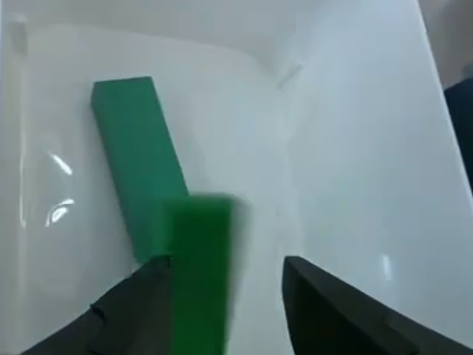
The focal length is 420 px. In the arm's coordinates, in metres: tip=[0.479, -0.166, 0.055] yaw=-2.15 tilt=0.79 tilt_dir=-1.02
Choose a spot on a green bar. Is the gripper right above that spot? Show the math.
Green bar: at (127, 149)
Going straight down, the gripper lands at: (222, 281)
Gap right in the picture ~ -0.020 m
Gap up in the picture ~ 0.058 m
Picture right, in the arm's axes = (cos(yaw), sin(yaw)) = (cos(-2.15), sin(-2.15)) = (-0.547, -0.837)
Picture up, in the arm's axes = (-sin(yaw), cos(yaw)) = (0.837, -0.547)
Move = gap right * picture right + gap up * picture up = -0.020 * (-0.547, -0.837) + 0.058 * (0.837, -0.547) = (0.059, -0.015) m
New position = tip + move = (0.479, -0.166) + (0.059, -0.015) = (0.538, -0.181) m
Length of the move = sqrt(0.059**2 + (-0.015)**2) = 0.061 m
Lined up (within 0.02 m)? 0.061 >= 0.02, so no
